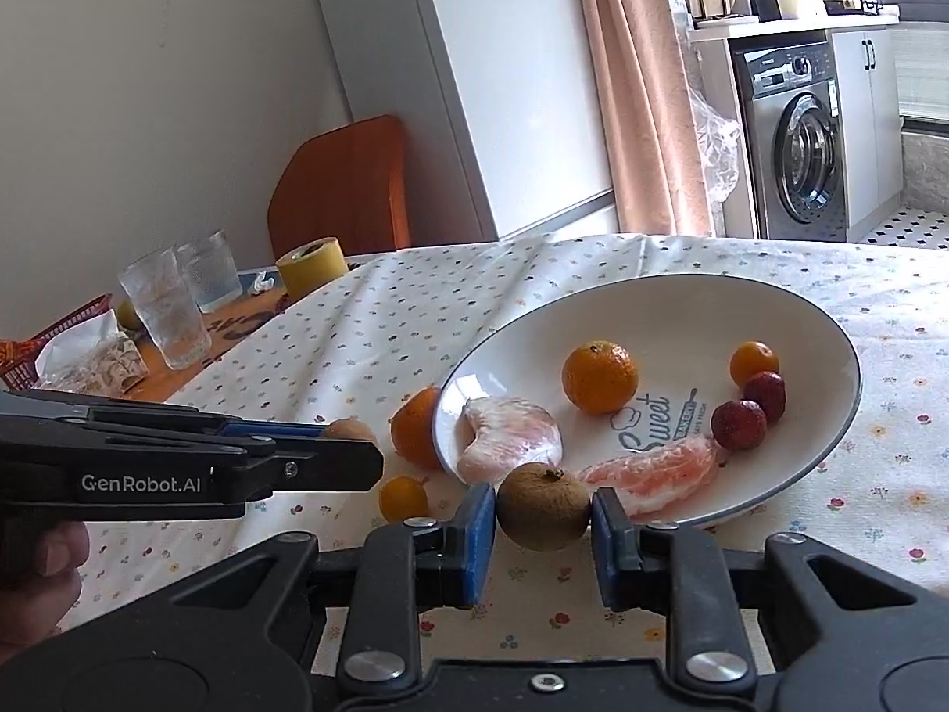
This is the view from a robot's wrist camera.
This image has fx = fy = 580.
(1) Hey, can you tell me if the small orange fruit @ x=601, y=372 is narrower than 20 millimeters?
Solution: No.
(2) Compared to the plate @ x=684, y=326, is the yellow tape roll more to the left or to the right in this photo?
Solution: left
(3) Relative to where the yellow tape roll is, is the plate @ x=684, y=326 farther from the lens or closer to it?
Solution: closer
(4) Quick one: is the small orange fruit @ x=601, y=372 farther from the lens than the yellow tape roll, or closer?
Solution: closer
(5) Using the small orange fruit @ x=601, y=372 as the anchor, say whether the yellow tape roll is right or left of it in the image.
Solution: left
